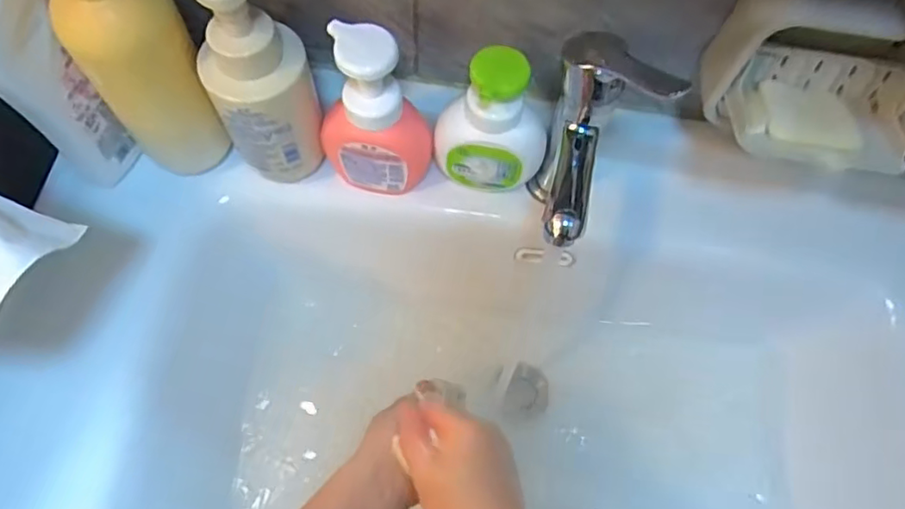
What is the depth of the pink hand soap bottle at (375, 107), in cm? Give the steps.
Opposite edges: (383, 27), (373, 192)
True size ≈ 12.9 cm
Size in pixels = √((383 - 373)² + (192 - 27)²) = 165 px
Focal length ≈ 600 px
Depth = focal length · true size / size in pixels = 600 · 12.9 / 165 = 46.9 cm
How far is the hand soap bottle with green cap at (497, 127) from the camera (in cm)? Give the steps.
Opposite edges: (493, 44), (493, 192)
True size ≈ 11.8 cm
Size in pixels = 192 - 44 = 148 px
Depth = focal length · true size / size in pixels = 600 · 11.8 / 148 = 47.8 cm
